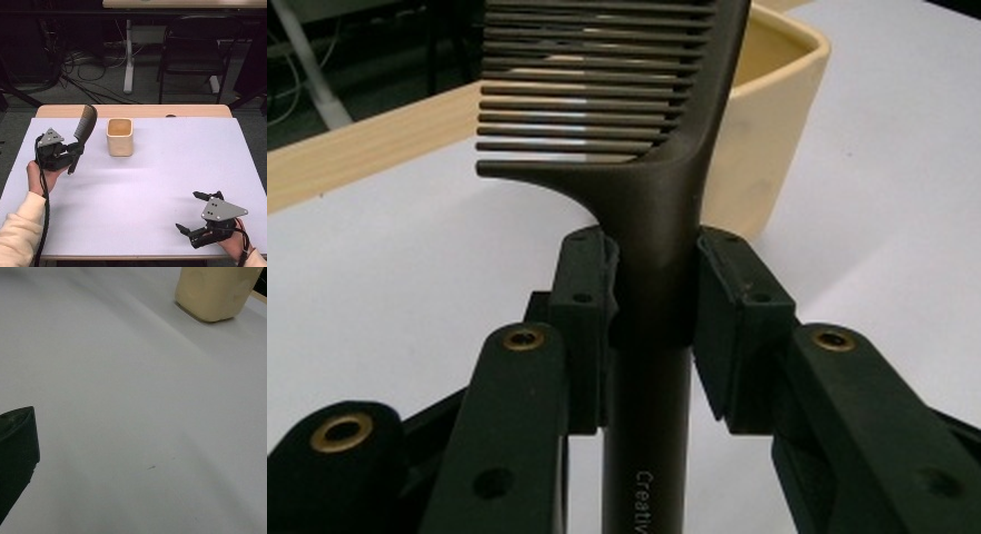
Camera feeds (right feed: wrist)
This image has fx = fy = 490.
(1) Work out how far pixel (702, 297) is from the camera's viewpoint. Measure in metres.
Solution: 0.097
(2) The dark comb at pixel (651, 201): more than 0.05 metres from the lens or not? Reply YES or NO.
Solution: YES
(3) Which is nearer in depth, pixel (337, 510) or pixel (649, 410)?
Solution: pixel (337, 510)
